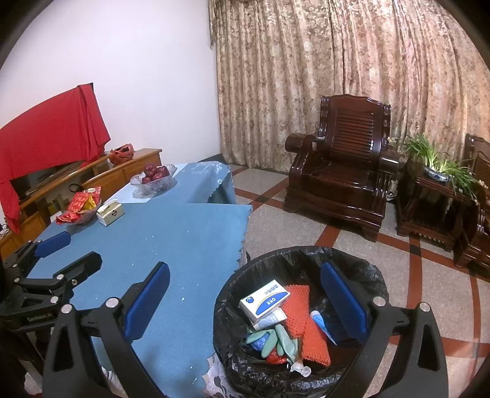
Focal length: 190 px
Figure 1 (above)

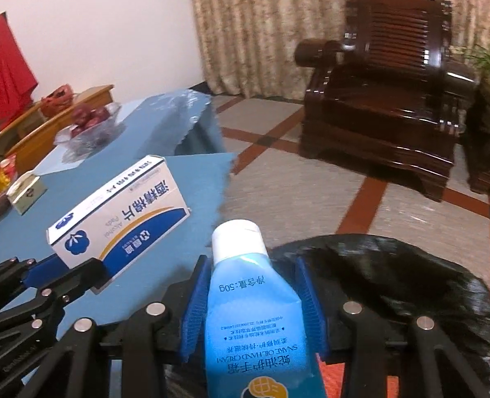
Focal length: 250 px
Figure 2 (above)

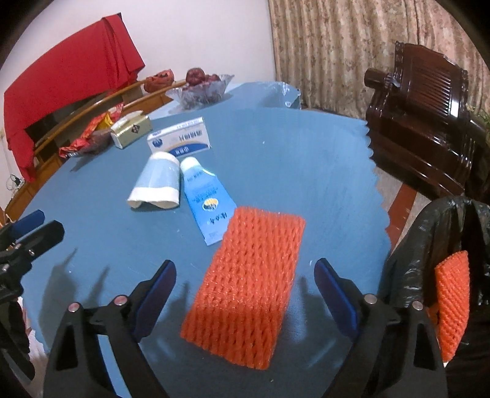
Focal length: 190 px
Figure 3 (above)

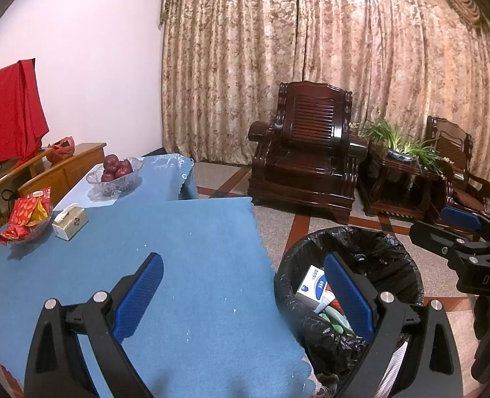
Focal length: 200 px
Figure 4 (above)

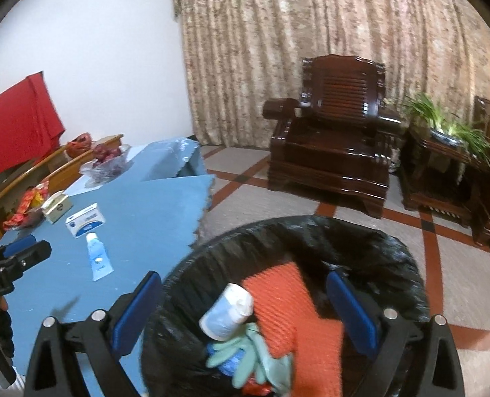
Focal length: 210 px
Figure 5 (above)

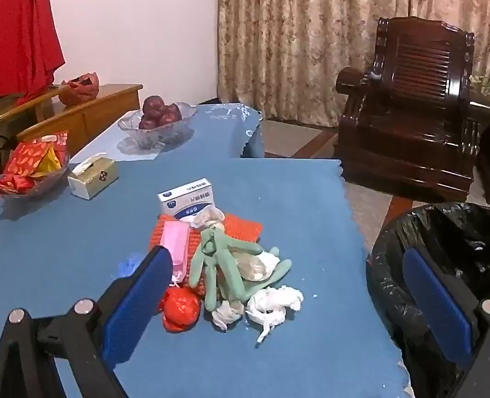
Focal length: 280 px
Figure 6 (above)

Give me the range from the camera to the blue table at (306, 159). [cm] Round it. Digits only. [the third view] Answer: 25
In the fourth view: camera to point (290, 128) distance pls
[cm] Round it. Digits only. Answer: 180
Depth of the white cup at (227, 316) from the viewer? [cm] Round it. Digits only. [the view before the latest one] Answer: 23
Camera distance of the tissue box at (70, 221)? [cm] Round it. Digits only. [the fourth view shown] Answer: 46
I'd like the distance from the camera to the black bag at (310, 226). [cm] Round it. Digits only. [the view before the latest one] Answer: 31
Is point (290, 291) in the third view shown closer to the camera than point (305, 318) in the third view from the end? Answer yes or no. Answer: yes
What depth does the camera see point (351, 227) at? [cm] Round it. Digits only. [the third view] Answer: 16
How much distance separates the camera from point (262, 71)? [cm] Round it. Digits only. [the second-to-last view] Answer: 182
